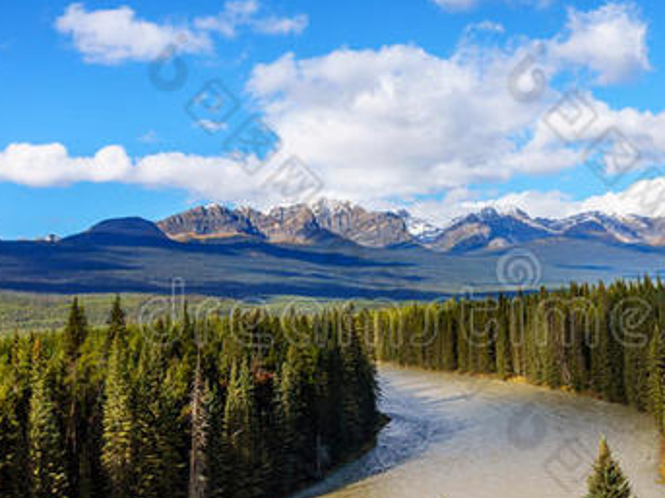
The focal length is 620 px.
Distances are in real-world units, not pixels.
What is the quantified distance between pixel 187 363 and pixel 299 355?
13863mm

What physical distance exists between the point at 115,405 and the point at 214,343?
18.4m

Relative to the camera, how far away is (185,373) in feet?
184

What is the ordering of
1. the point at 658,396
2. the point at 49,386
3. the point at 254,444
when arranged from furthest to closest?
the point at 658,396 > the point at 254,444 > the point at 49,386

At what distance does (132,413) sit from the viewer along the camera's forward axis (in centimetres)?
4809

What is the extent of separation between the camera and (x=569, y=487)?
47708mm

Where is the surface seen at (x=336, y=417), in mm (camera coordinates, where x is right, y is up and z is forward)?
(558, -19602, 70481)

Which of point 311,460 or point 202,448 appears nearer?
point 202,448

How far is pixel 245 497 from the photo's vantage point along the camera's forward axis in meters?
53.6

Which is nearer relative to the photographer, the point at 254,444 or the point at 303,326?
the point at 254,444

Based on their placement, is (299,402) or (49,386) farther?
(299,402)

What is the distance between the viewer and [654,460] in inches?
2163

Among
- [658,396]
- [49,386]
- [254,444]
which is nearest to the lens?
[49,386]

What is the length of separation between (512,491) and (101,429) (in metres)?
32.9

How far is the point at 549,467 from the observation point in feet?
176

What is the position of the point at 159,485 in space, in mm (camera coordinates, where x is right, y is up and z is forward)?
(-13351, -18690, 49179)

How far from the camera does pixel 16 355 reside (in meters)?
58.4

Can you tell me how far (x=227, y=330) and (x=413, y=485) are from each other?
87.9ft

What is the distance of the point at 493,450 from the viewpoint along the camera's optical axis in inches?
2470

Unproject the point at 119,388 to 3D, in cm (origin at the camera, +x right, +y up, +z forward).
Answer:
(-1577, -1066, 4802)

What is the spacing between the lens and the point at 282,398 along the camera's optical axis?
60.9 meters

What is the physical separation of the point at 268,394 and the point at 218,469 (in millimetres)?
11140

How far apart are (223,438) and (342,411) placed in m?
21.0
